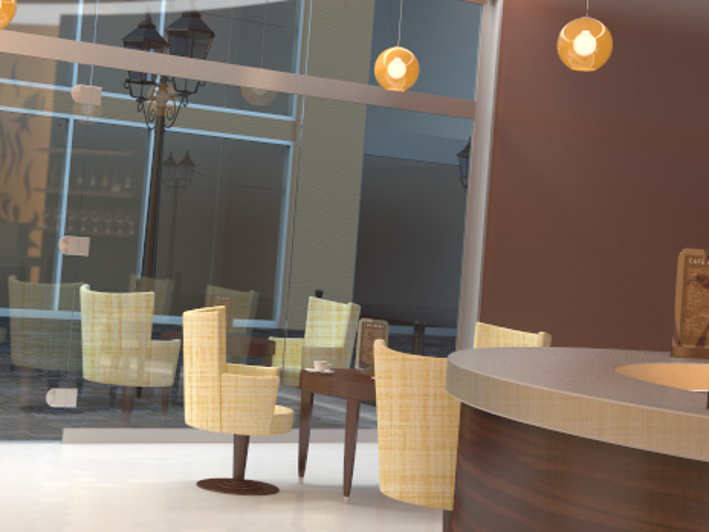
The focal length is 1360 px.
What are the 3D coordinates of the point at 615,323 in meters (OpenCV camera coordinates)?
(1.76, 0.38, 9.34)

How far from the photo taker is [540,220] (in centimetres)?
1005

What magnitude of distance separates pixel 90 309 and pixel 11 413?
0.85m

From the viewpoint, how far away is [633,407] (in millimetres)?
3205

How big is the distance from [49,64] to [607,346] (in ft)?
13.8

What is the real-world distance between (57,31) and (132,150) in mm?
936

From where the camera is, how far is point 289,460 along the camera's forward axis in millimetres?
8977

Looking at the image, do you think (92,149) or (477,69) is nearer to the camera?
(92,149)

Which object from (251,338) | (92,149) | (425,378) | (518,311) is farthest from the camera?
(518,311)

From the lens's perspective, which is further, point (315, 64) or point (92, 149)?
point (315, 64)

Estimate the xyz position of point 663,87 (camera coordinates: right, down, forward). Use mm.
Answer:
(2036, -1178, 9058)

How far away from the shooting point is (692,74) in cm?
883

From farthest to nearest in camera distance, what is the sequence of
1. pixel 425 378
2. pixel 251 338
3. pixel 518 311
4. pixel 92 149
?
pixel 518 311, pixel 251 338, pixel 92 149, pixel 425 378

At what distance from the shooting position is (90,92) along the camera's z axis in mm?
8819

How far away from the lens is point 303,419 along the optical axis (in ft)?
26.7

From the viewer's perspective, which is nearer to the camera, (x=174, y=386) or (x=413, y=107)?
(x=174, y=386)

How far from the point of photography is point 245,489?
25.3 feet

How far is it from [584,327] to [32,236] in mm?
3846

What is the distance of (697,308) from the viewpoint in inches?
208

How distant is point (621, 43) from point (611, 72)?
0.68 ft

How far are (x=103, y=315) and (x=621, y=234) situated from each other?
3541 millimetres

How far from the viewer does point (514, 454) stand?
3647 millimetres

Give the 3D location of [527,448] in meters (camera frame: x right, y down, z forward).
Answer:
(0.45, 0.47, 3.58)
